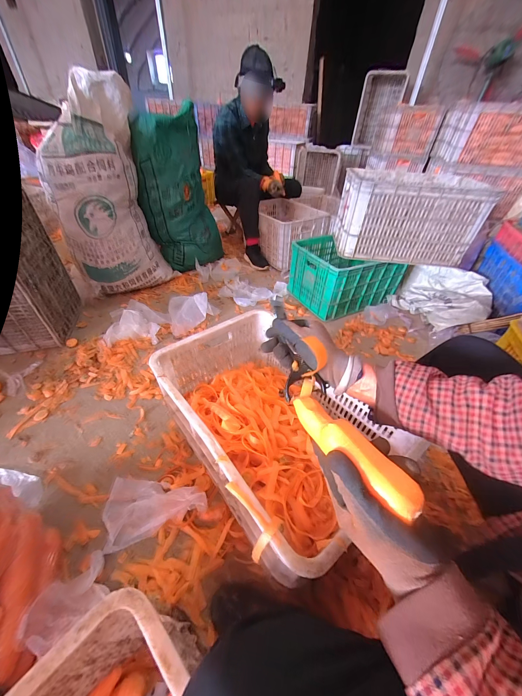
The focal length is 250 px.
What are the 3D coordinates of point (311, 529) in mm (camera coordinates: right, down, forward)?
(89, 319, 444)

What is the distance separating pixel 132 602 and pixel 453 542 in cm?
67.6

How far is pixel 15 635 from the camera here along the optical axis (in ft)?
1.271

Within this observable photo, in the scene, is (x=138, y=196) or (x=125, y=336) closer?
(x=125, y=336)

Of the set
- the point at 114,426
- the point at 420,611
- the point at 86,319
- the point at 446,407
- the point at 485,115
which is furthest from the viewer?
the point at 485,115

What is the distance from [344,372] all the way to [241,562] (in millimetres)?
481

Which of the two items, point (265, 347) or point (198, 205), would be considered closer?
point (265, 347)

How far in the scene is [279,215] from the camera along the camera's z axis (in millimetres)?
1845

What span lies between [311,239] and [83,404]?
1.169 m

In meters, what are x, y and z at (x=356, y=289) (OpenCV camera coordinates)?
(0.425, -0.261, 1.127)

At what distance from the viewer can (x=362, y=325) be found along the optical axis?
1143 millimetres

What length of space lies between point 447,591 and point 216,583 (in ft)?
1.606

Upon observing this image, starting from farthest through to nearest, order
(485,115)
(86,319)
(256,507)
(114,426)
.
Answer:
(485,115) → (86,319) → (114,426) → (256,507)

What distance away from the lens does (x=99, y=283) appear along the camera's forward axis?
1.169m

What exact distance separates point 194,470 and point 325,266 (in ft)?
2.903

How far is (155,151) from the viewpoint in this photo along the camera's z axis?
1124 millimetres

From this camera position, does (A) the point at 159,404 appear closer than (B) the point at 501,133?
Yes

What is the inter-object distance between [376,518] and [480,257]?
66.59 inches

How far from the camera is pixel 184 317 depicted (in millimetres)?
1076

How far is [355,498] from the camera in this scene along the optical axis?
0.757 ft

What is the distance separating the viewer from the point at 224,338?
71.8 cm

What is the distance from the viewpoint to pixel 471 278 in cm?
119.7

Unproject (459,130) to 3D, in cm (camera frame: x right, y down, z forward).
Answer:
(114.6, -125.7, 145.6)
